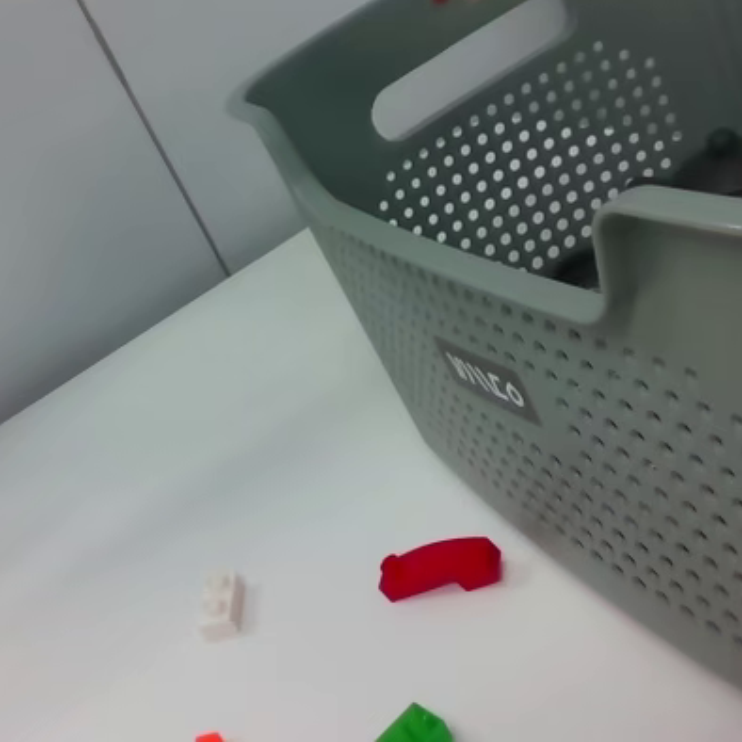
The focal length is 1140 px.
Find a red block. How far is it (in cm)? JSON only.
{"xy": [460, 562], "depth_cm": 46.2}
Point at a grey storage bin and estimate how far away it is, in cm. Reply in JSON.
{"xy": [631, 420], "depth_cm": 31.0}
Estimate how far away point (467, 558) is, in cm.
46.1
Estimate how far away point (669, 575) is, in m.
0.35
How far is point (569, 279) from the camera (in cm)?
57.9
